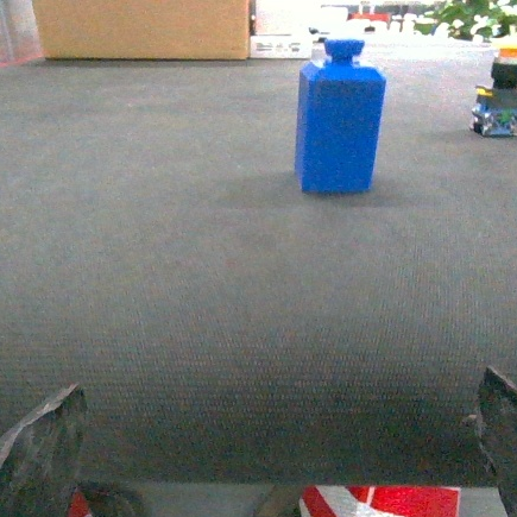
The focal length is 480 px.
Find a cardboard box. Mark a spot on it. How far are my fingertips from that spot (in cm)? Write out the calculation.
Where the fingertips would meet: pixel (278, 404), depth ≈ 10.0 cm
Cardboard box: pixel (265, 46), depth ≈ 107.5 cm
Forward = object depth - fingertip depth = 107.5 - 10.0 = 97.5 cm
Right of the fingertips ≈ 5.5 cm
Down from the fingertips ≈ -58.1 cm
Total distance = √(forward² + right² + down²) = √(97.5² + 5.5² + (-58.1)²) = 113.6 cm
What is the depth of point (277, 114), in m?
0.539
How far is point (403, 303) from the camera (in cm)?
20.8
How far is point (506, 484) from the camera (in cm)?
9.1
